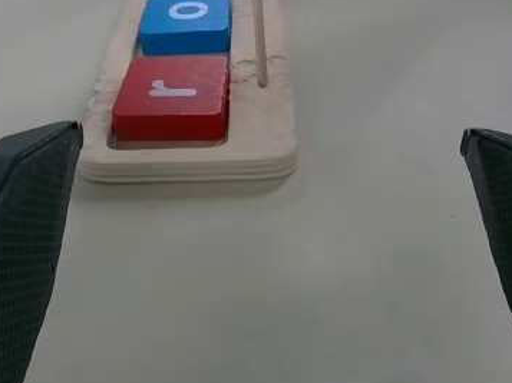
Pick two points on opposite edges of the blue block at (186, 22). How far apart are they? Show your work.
True span ≈ 3.1 cm
Opposite edges: (140, 25), (229, 21)
Span in pixels = √((229 - 140)² + (25 - 21)²) = 89 px
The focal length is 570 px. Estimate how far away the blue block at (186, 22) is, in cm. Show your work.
Distance from the camera = focal length × true span / span in pixels = 570 × 3.1 / 89 = 19.9 cm
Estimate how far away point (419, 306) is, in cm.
11.8
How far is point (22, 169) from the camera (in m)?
0.07
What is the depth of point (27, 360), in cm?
7.6
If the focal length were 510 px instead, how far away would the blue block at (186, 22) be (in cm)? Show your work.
Distance from the camera = focal length × true span / span in pixels = 510 × 3.1 / 89 = 17.8 cm
